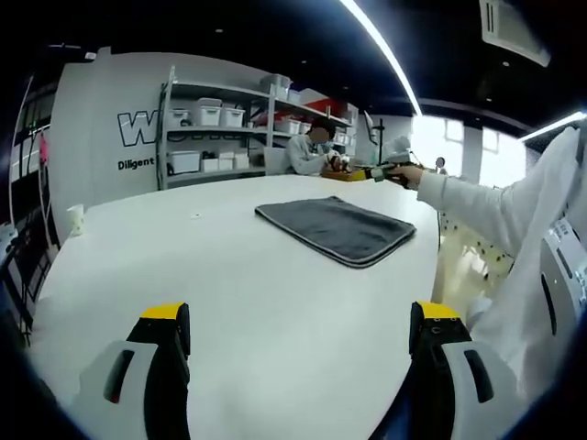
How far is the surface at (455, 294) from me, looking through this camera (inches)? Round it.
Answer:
50 in
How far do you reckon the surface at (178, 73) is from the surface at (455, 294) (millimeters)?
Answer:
4252 mm
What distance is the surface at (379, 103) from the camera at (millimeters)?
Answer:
4589 mm
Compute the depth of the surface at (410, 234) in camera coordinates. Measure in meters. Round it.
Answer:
0.44 m
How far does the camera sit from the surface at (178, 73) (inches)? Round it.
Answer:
69 in
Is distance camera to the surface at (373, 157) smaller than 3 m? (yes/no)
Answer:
yes
